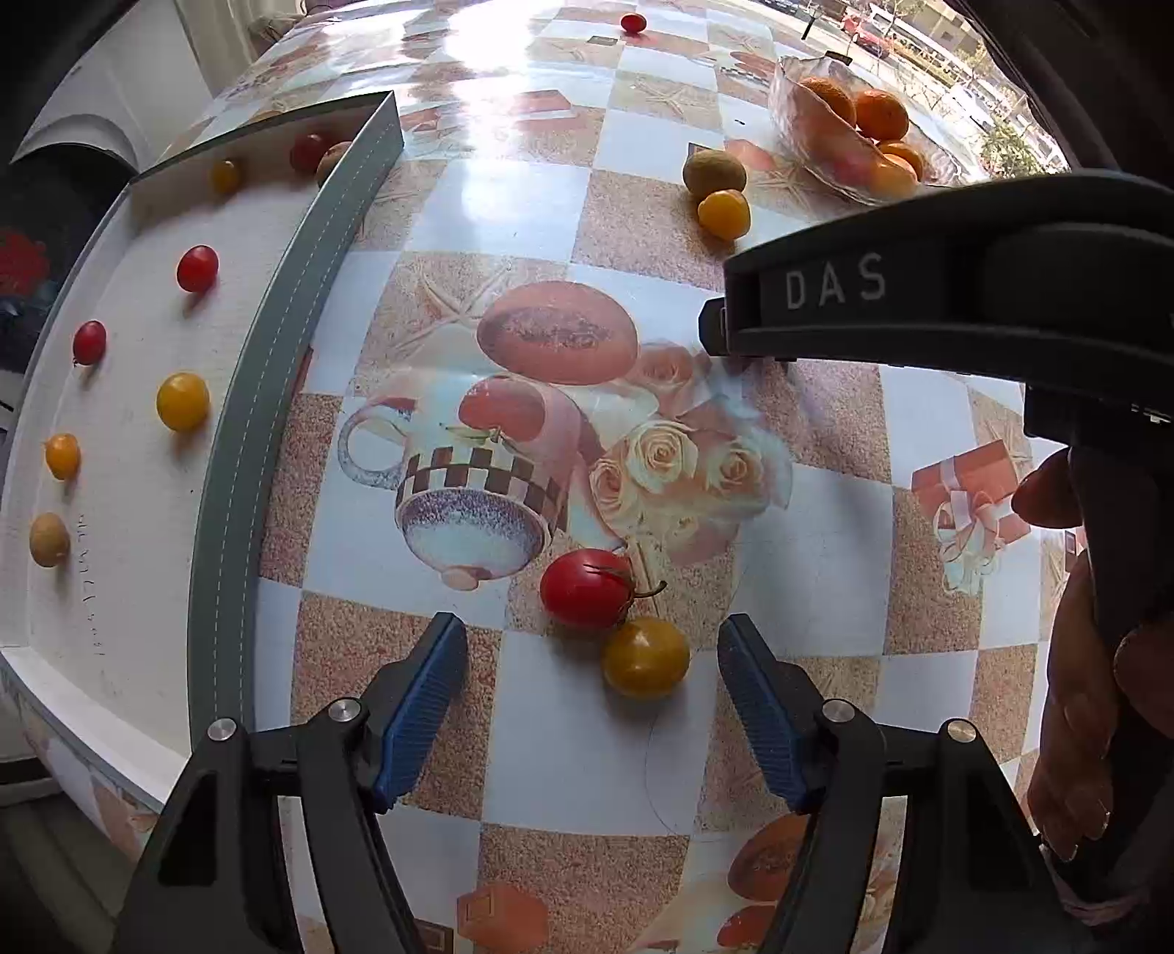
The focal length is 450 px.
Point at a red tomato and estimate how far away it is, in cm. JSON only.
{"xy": [588, 588], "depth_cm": 11.1}
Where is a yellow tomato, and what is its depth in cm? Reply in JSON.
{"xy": [646, 654], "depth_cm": 11.0}
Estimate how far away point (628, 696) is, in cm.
12.3
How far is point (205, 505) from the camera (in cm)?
8.6
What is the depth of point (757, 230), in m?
0.165
